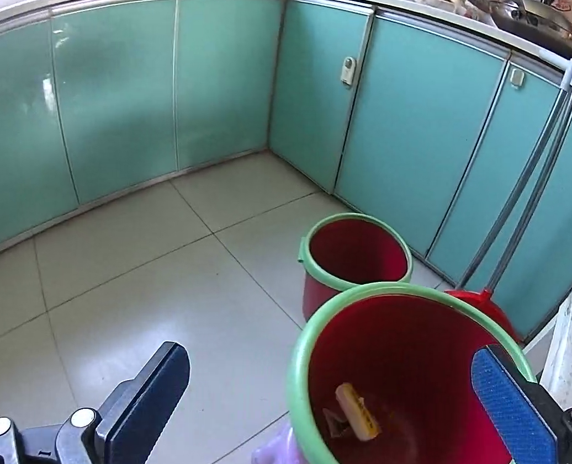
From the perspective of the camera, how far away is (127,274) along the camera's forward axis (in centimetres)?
92.2

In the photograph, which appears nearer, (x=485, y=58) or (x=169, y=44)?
(x=485, y=58)

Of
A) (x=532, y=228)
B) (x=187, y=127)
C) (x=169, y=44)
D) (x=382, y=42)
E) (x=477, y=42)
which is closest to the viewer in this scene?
(x=477, y=42)

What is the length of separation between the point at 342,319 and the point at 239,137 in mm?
1189

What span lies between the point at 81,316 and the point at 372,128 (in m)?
1.019

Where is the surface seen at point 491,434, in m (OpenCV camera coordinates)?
(0.213, 0.218, 0.264)

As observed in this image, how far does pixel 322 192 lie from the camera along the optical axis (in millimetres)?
1326

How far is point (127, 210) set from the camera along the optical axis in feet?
3.685

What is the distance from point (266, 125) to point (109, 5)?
85.3 centimetres

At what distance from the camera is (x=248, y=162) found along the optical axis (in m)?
1.441

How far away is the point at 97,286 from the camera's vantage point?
2.872ft

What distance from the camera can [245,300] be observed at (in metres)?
0.897

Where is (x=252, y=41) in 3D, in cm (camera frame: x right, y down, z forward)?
(-14.2, -70.7, 111.5)

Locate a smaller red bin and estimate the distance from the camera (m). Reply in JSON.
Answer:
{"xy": [355, 251], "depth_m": 0.850}

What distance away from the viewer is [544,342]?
427 mm

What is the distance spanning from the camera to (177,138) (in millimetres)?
1183

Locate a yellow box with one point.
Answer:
(358, 412)

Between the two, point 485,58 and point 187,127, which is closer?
point 485,58

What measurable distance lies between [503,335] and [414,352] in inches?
4.80
